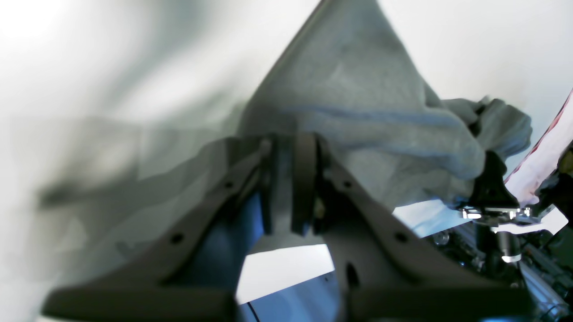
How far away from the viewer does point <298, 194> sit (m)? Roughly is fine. Looks like 0.10 meters.
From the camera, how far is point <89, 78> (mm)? 94 millimeters, roughly.
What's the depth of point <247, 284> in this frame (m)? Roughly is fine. Around 0.24 meters.
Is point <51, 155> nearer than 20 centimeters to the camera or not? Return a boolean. true
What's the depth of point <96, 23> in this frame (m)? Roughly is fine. The depth is 0.09 meters.
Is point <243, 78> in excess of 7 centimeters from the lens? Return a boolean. true
